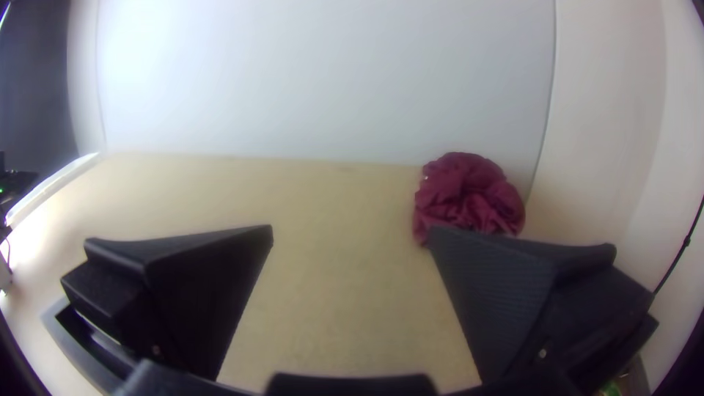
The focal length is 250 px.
From the viewpoint of this photo, point (349, 80) is 62.5 centimetres away.
Point (403, 191) sits deeper in the scene than point (449, 370), by 30.9 centimetres.
From the lens, point (334, 131) is about 68.4 centimetres away.
Point (301, 286) has a depth from the camera of 26.0 centimetres.
